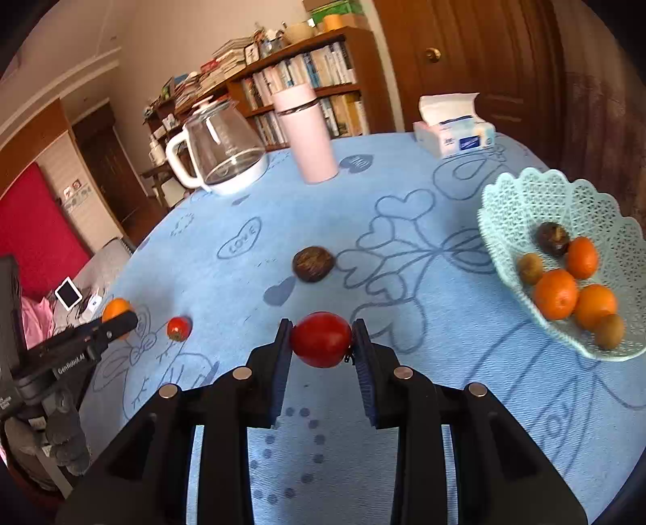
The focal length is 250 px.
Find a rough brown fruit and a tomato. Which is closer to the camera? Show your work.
Rough brown fruit: at (530, 265), depth ≈ 15.1 cm
Tomato: at (321, 338), depth ≈ 10.5 cm
Depths: 10.5 < 15.1
Answer: tomato
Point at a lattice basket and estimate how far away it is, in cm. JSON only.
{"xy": [514, 204], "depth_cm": 19.1}
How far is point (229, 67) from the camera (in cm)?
98.4
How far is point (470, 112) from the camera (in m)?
0.323
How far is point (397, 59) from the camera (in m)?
0.788
